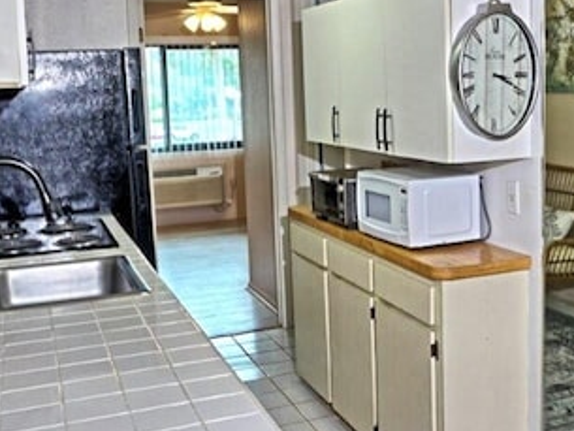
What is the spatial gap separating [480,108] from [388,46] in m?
0.51

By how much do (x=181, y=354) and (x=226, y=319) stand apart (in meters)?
3.39

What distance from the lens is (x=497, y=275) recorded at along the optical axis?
8.58ft

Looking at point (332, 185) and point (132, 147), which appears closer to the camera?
point (332, 185)

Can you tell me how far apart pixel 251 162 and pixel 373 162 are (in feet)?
5.70

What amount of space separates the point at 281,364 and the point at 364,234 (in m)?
1.45

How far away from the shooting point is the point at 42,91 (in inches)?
159

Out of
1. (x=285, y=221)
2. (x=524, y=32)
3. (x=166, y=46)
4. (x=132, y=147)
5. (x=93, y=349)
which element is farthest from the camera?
(x=166, y=46)

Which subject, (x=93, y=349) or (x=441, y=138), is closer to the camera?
(x=93, y=349)

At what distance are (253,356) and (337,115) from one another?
65.1 inches

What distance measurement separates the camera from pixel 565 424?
3.01m

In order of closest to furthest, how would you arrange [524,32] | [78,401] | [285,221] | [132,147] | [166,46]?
[78,401] → [524,32] → [132,147] → [285,221] → [166,46]

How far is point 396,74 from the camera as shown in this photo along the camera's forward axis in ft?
9.41

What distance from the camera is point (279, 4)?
15.7 ft

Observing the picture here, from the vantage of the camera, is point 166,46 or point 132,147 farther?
point 166,46

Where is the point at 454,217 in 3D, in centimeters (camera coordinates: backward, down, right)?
(-284, 1, 61)

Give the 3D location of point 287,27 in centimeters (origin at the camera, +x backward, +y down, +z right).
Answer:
(-480, -113, 0)

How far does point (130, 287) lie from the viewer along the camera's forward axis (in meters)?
2.61

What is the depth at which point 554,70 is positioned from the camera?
279 cm

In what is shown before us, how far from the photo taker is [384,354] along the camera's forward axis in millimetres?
3031

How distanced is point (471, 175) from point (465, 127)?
1.11ft

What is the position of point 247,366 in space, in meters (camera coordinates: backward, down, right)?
(-4.35, 0.80, -0.20)

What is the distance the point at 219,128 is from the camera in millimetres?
8657
